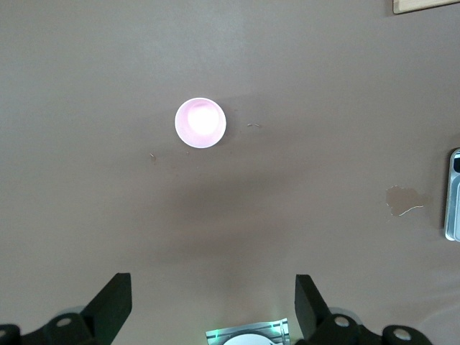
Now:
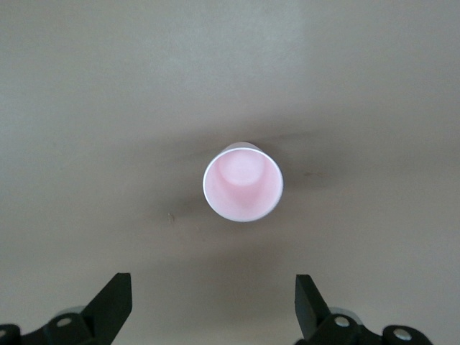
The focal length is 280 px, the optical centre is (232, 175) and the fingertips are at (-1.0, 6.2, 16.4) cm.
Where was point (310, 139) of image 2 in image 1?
[251, 100]
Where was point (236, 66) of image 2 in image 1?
[199, 48]
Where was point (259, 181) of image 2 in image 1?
[211, 121]
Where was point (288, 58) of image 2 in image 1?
[234, 43]
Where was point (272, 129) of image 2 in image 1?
[224, 92]
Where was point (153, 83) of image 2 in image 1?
[140, 58]
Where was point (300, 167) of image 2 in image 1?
[244, 120]
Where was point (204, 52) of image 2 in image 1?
[176, 38]
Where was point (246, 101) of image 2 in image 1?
[206, 72]
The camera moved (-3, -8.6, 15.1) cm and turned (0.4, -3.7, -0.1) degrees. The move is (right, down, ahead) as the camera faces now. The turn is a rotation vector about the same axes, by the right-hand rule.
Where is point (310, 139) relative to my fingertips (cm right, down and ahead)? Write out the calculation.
Same point in image 1: (251, 100)
Lens distortion: small
Corrected for the turn = (251, 100) rotated by (-0.4, 3.7, 0.1) degrees = (269, 102)
Shift in x = 269 - 310 = -41 px
Pixels from centre = 269 - 232 = 37 px
Depth = (focal length · move right - pixels from centre · move ahead) / shift = (280 · (-3) - 37 · 15.1) / (-41) = (-840 - 558.7) / (-41) = -1398.7 / (-41) = 34.1 cm
Right of the camera = (x - centre x) · depth / focal length = (310 - 232) · 34.1 / 280 = 9.5 cm
Down from the camera = (y - centre y) · depth / focal length = (139 - 175) · 34.1 / 280 = -4.4 cm
Offset = (right, down, depth) - fingertips = (9.5, -4.4, 34.1) - (-1.0, 6.2, 16.4) = (10.5, -10.6, 17.7) cm
Would closing now pinch that exact spot? no
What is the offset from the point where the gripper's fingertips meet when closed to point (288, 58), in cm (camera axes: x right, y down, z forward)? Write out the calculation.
Same point in image 1: (234, 43)
Lens distortion: small
Corrected for the turn = (234, 43) rotated by (-0.4, 3.7, 0.1) degrees = (252, 45)
Shift in x = 252 - 288 = -36 px
Pixels from centre = 252 - 232 = 20 px
Depth = (focal length · move right - pixels from centre · move ahead) / shift = (280 · (-3) - 20 · 15.1) / (-36) = (-840 - 302) / (-36) = -1142 / (-36) = 31.7 cm
Right of the camera ≈ 6.4 cm
Down from the camera ≈ -13.4 cm
Offset = (right, down, depth) - fingertips = (6.4, -13.4, 31.7) - (-1.0, 6.2, 16.4) = (7.4, -19.6, 15.3) cm
Would closing now pinch that exact spot? no
